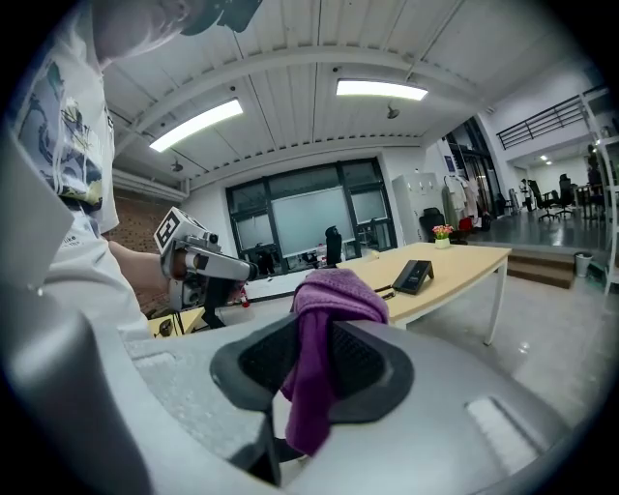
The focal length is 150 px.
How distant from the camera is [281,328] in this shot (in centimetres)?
7.8

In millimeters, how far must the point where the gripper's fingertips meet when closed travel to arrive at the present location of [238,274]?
121

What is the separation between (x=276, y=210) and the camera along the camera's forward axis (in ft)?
9.67

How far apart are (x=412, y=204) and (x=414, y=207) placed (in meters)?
0.06

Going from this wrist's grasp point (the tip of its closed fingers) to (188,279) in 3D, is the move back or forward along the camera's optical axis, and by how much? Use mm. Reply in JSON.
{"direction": "forward", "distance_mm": 61}

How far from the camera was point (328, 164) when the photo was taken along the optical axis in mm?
2962

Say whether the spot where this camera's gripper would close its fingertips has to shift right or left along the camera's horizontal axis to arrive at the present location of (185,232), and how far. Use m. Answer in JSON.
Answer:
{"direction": "left", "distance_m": 0.187}

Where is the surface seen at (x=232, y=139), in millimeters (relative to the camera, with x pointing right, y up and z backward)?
(-1278, 1640, -1812)

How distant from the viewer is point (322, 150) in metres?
2.53

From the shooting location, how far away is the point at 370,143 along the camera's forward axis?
2.56 m

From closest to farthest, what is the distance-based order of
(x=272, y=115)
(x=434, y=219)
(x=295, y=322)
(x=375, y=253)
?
(x=295, y=322)
(x=375, y=253)
(x=272, y=115)
(x=434, y=219)

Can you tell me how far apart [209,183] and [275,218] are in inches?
61.68

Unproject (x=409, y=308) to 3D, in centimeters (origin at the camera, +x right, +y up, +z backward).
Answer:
(32.2, -21.6, -43.2)

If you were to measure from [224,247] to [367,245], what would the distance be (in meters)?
2.94

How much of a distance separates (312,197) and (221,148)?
1.93 meters

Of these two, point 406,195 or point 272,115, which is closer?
point 272,115

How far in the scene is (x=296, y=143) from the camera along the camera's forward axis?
2399mm

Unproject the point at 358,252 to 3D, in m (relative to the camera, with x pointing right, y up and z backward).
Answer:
(0.917, -0.152, -3.073)

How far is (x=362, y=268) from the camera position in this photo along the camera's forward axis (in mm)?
1052

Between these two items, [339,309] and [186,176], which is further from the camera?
[186,176]

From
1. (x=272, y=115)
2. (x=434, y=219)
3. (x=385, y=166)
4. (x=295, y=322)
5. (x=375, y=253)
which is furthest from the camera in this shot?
(x=385, y=166)

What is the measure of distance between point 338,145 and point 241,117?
180.4cm

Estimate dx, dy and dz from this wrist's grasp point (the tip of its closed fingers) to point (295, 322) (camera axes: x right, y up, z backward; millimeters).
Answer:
(-6, 3, 17)

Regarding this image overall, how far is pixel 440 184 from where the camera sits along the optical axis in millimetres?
2698

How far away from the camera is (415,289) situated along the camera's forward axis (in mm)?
500

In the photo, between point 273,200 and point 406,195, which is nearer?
point 406,195

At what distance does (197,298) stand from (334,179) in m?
3.27
